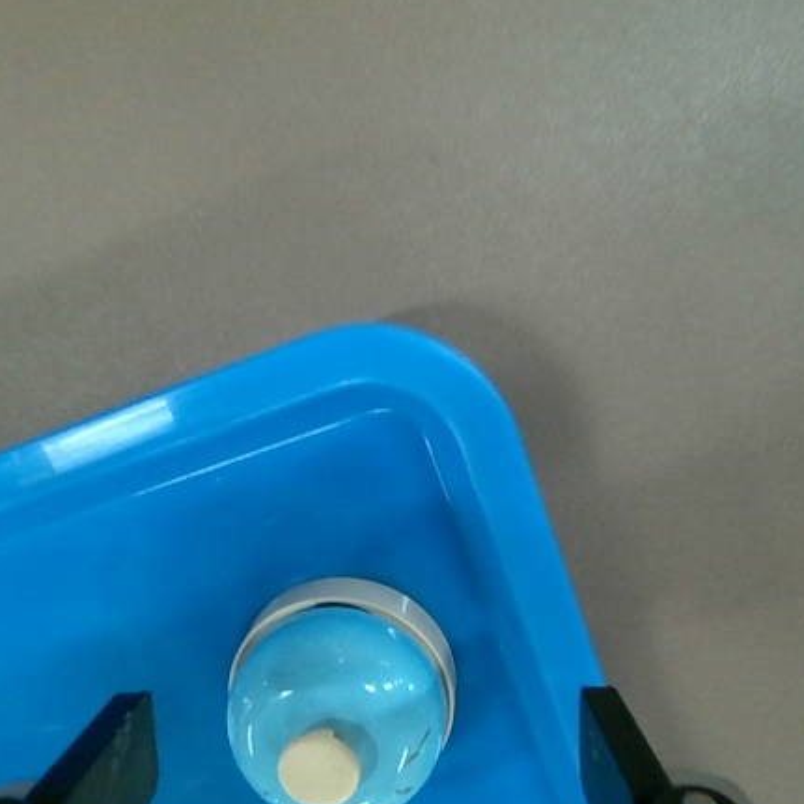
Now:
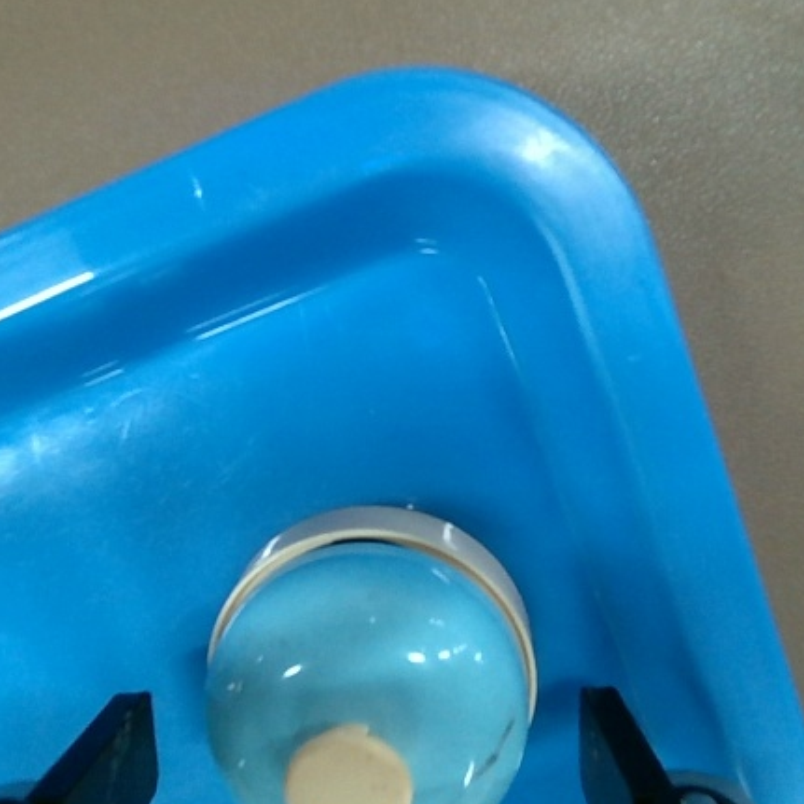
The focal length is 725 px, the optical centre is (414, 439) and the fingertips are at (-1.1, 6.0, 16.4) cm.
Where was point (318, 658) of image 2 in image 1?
[303, 685]
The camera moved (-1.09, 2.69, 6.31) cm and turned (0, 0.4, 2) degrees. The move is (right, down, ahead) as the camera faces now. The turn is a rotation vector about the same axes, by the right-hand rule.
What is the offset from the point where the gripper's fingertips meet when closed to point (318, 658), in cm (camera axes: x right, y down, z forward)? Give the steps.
Match in image 1: (303, 685)
Lens distortion: small
Without the rotation = (303, 685) rotated by (0, -0.4, -2) degrees = (306, 689)
Parallax in y = 689 - 658 = 31 px
Pixels from centre = 689 - 439 = 250 px
Depth = (focal length × move down - pixels from centre × move ahead) / parallax = (725 × 2.69 - 250 × 6.31) / 31 = (1950.25 - 1577.5) / 31 = 372.75 / 31 = 12.0 cm
Right of the camera = (x - centre x) × depth / focal length = (318 - 414) × 12.0 / 725 = -1.6 cm
Down from the camera = (y - centre y) × depth / focal length = (658 - 439) × 12.0 / 725 = 3.6 cm
Offset = (right, down, depth) - fingertips = (-1.6, 3.6, 12.0) - (-1.1, 6.0, 16.4) = (-0.5, -2.4, -4.4) cm
If I closed now, would that point be between the fingertips? no
